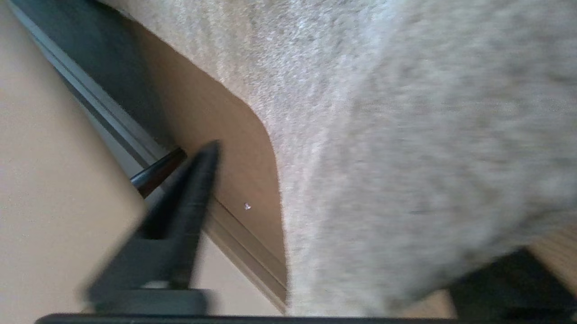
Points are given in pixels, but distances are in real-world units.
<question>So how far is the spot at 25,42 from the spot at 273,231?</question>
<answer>17.7in</answer>
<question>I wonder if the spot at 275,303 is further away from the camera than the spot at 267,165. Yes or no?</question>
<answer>yes</answer>
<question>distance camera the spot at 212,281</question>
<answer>26.8in</answer>
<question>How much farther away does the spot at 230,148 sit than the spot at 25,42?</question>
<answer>7.4in</answer>
